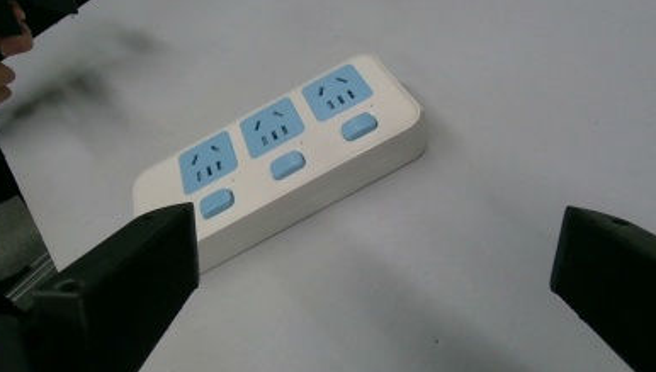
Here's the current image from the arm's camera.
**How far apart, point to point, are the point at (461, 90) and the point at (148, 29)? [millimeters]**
355 millimeters.

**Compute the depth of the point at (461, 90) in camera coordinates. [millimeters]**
220 millimeters.

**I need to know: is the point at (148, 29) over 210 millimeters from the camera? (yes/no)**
Yes.

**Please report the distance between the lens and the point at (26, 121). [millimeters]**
384 millimeters.

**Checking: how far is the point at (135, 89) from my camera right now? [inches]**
13.7 inches.

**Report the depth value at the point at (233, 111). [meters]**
0.281 meters.

